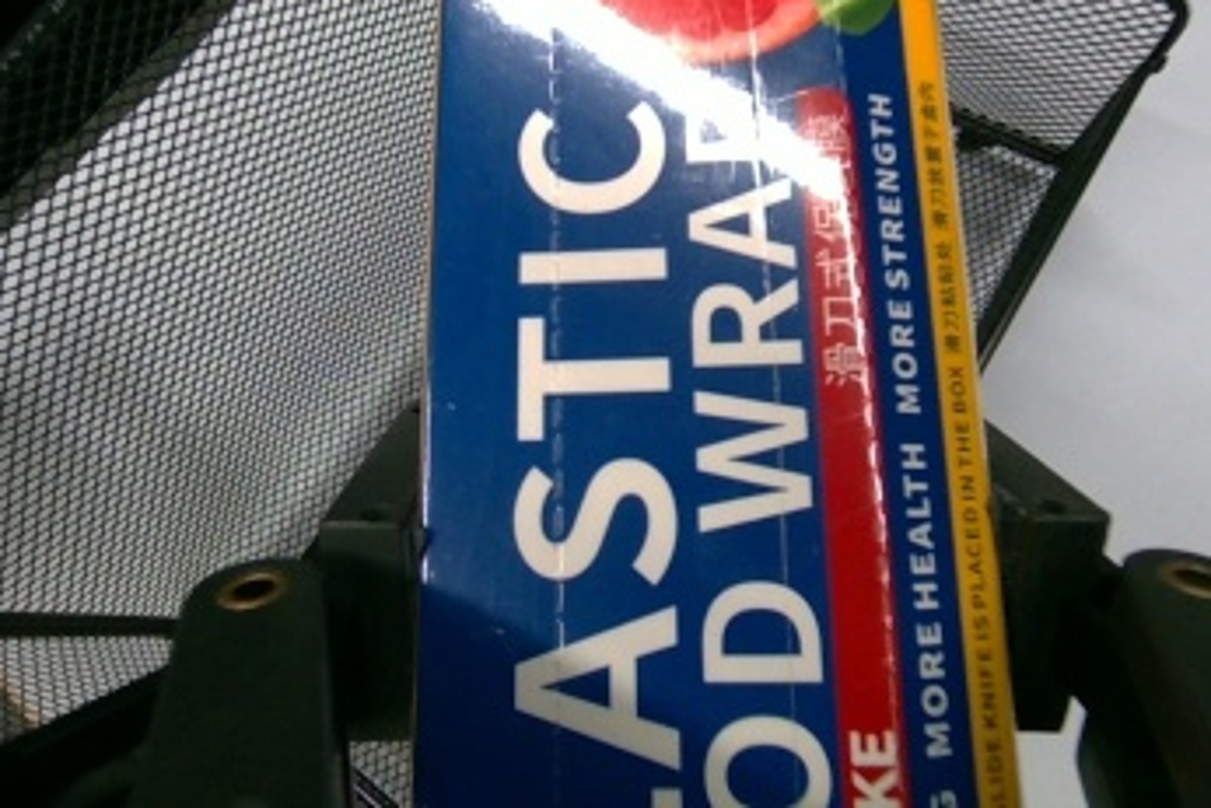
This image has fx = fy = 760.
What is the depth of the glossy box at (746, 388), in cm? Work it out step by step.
Actual size ≈ 5.6 cm
Endpoints: (425, 388), (978, 388)
Size in the image = 978 − 425 = 553 px
Distance = focal length × actual size ÷ size in the image = 760 × 5.6 ÷ 553 = 7.7 cm
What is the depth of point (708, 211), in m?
0.081
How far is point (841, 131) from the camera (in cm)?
8.1
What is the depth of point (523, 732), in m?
0.071
